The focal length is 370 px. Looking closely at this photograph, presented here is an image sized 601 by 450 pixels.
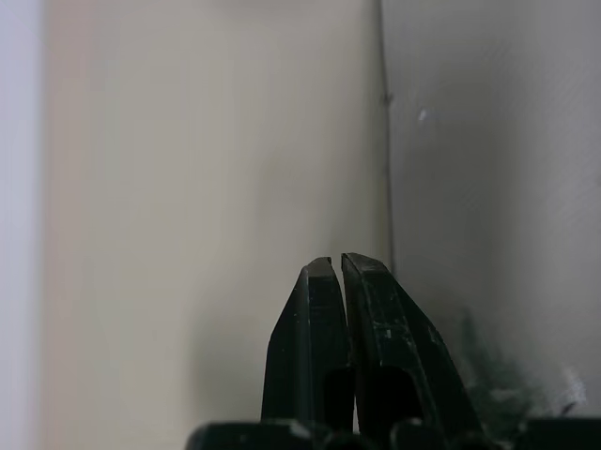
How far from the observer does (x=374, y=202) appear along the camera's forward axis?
11.6 cm

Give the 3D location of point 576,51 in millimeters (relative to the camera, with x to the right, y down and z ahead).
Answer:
(64, -42, 85)

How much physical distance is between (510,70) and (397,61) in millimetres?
32

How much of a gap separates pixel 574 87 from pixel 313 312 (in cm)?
8.0

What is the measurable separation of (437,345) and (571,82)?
7.1 cm

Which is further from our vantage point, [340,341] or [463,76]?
[463,76]

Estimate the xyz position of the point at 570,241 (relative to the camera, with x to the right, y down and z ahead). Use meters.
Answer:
(0.063, 0.003, 0.086)

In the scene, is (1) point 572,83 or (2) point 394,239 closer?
(1) point 572,83

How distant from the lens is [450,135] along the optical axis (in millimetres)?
102

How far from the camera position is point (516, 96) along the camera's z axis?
9.3cm

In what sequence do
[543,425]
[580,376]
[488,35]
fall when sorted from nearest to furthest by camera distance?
[543,425] → [580,376] → [488,35]

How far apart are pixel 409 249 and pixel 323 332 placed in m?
0.051

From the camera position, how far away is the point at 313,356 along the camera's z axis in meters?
0.061

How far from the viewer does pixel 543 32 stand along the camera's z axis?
3.50 inches

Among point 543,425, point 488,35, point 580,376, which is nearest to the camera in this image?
point 543,425

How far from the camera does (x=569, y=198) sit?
0.283ft

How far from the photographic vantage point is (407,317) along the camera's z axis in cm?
6.8

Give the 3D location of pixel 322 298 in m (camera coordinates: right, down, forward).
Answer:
(0.004, 0.014, 0.074)

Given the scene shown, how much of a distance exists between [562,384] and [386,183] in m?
0.066

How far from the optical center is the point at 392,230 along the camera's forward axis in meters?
0.111

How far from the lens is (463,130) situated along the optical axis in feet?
0.328

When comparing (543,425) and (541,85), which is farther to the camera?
(541,85)

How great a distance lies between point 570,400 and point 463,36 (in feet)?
0.304
